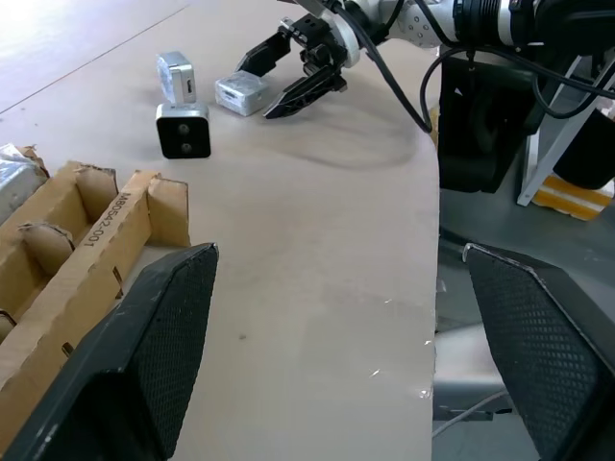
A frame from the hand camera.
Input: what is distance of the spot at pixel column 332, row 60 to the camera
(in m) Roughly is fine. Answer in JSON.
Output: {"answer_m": 0.34}
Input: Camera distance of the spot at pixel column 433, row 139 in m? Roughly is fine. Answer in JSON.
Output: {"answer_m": 0.36}
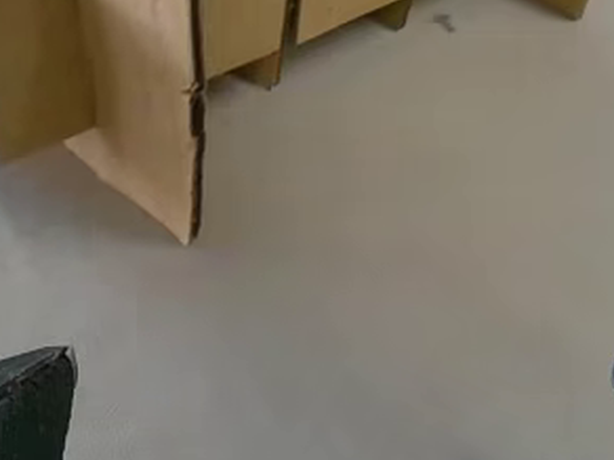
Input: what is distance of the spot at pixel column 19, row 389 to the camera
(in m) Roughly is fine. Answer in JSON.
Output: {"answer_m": 0.08}
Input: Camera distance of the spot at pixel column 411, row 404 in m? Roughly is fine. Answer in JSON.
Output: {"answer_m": 0.13}
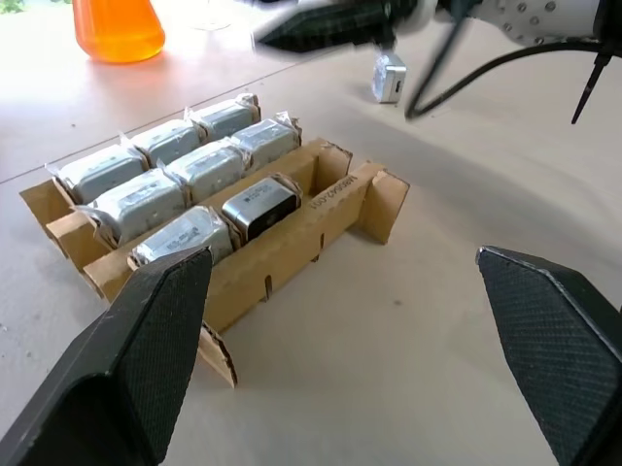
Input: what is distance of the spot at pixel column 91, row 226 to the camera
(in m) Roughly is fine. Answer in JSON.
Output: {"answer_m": 0.19}
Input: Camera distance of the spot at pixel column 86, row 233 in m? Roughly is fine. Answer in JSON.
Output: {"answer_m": 0.19}
